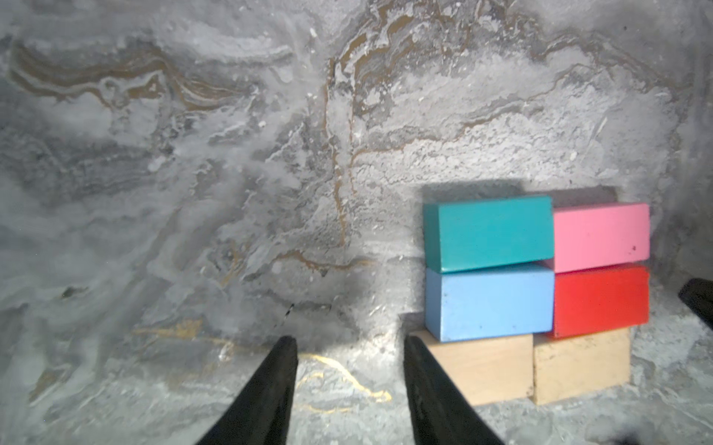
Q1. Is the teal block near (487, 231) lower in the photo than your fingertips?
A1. no

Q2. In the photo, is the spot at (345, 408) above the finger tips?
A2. no

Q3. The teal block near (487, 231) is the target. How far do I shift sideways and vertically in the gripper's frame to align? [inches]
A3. right 2.5 inches, then up 1.1 inches

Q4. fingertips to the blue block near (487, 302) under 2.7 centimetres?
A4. no

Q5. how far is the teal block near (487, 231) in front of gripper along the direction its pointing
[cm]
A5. around 3.5 centimetres

